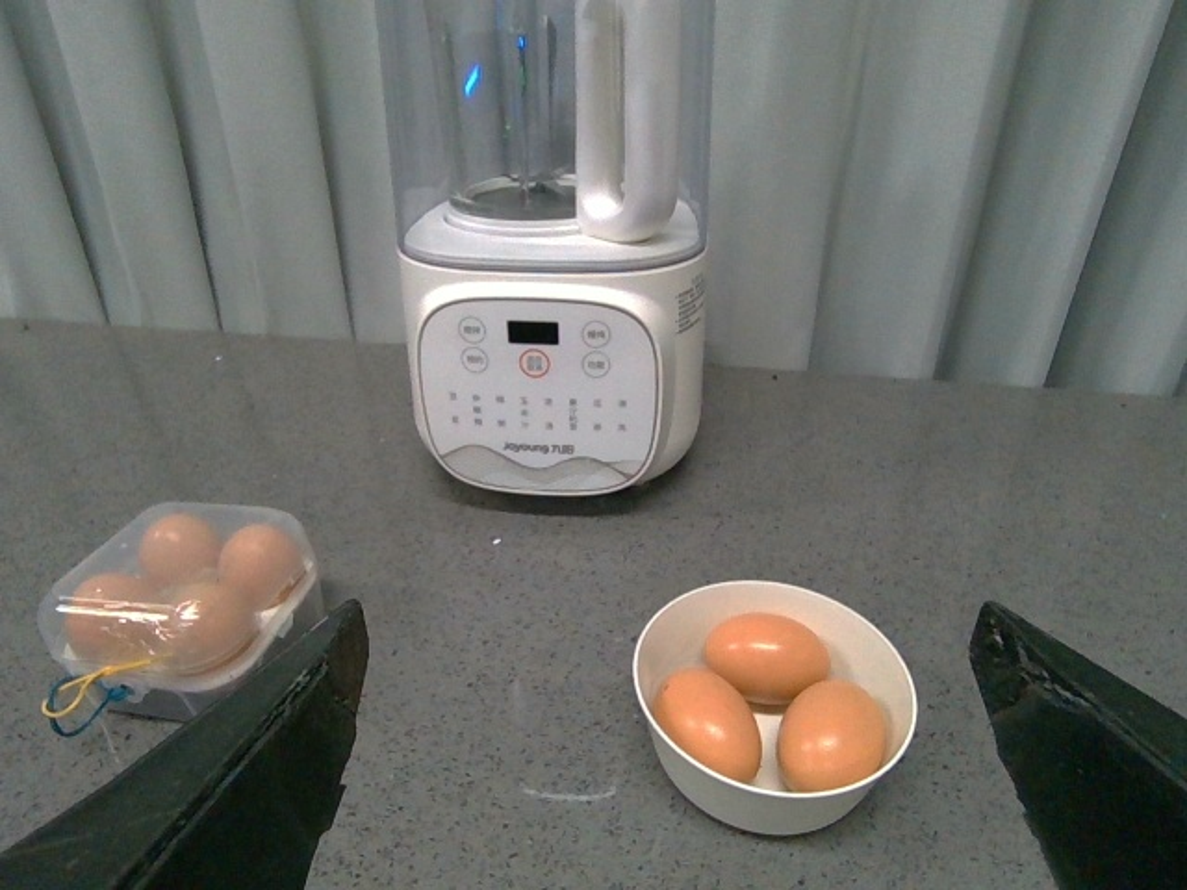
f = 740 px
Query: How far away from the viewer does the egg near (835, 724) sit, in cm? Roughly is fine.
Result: 31 cm
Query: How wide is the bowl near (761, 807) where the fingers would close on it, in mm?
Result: 119 mm
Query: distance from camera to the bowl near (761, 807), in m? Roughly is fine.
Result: 0.29 m
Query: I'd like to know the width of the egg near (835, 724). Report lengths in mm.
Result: 45 mm
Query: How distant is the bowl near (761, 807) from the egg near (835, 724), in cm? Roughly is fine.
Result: 5 cm
